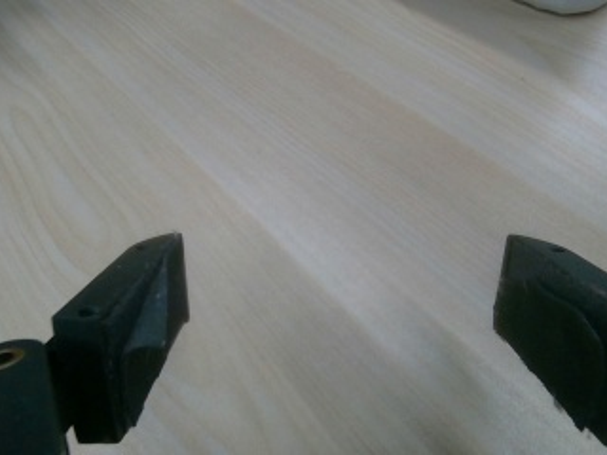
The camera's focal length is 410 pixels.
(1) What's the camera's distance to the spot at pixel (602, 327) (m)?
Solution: 0.067
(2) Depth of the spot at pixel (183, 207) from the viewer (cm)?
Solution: 16.2
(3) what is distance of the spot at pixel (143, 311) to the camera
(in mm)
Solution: 74
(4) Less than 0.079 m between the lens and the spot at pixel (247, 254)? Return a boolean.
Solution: false
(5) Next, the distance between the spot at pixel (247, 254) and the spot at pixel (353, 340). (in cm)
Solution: 4.8
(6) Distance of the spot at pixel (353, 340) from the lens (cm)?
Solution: 13.0
